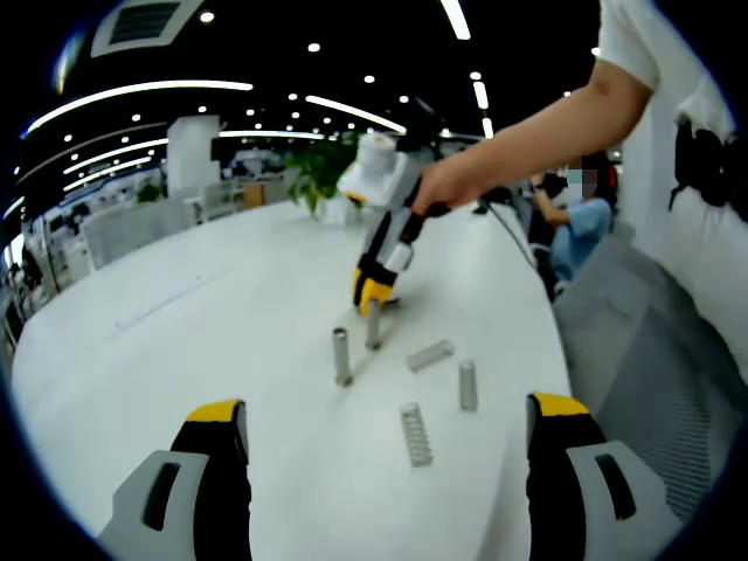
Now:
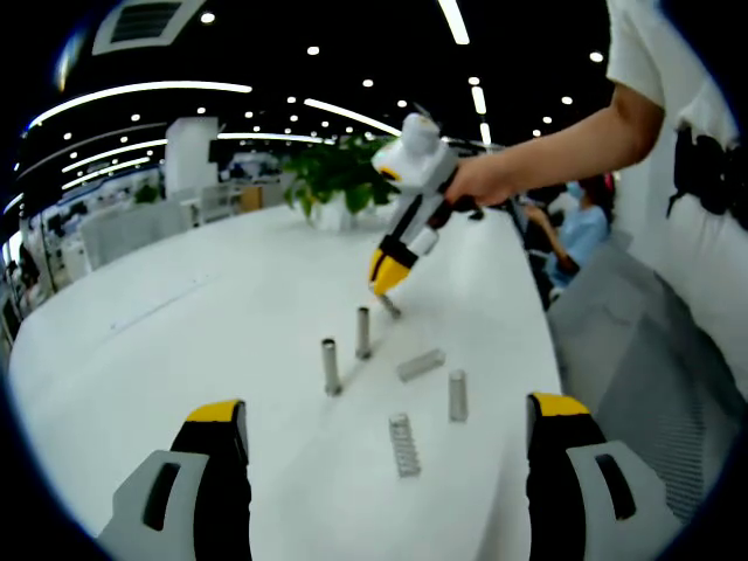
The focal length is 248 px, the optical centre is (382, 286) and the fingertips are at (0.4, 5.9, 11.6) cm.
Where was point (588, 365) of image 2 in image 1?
[593, 358]
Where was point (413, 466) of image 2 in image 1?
[425, 456]
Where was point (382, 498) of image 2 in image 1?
[394, 489]
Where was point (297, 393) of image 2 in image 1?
[306, 385]
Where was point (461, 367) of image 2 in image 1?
[470, 358]
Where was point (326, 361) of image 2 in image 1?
[337, 351]
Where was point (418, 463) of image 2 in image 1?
[431, 452]
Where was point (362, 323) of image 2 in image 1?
[372, 313]
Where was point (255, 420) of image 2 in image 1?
[257, 418]
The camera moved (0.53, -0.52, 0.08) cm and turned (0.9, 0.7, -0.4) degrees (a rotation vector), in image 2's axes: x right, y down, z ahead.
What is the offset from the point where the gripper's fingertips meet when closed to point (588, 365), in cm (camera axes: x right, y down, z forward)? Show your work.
Match in image 1: (593, 358)
Lens distortion: too large to triangulate
Estimated depth ~ 21.1 cm
Right of the camera ~ 24.9 cm
Down from the camera ~ 9.5 cm
From the fingertips = (right, down, depth) - fingertips = (24.9, 9.5, 21.1) - (0.4, 5.9, 11.6) = (24.5, 3.6, 9.5) cm
Between the fingers? no
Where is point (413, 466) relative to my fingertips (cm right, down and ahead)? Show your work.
Match in image 1: (425, 456)
Lens distortion: too large to triangulate
Estimated depth ~ 14.4 cm
Right of the camera ~ 2.3 cm
Down from the camera ~ 13.1 cm
From the fingertips = (right, down, depth) - fingertips = (2.3, 13.1, 14.4) - (0.4, 5.9, 11.6) = (1.9, 7.2, 2.8) cm
Between the fingers? no
